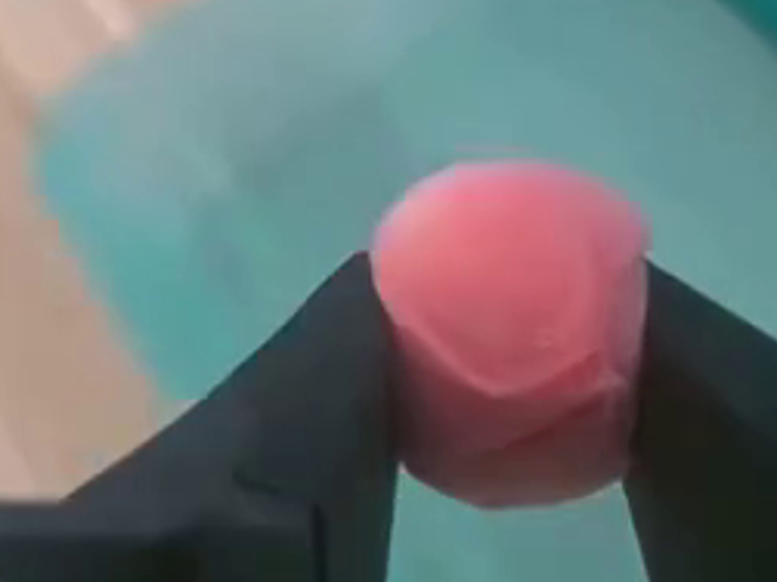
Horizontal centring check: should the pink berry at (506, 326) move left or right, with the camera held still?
left
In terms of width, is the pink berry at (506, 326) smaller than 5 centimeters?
yep
